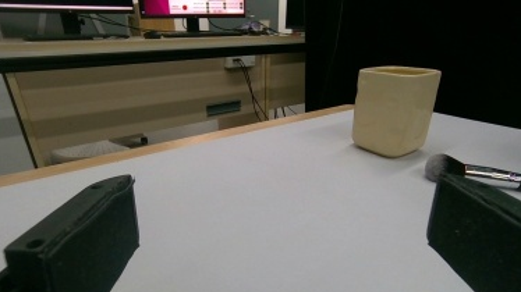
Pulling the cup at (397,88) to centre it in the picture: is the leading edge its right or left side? Left
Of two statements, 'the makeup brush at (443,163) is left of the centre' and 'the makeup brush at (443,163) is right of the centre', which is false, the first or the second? The first
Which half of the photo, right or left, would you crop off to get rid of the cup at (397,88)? Right
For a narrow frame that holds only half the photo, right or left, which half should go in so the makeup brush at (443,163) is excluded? Left
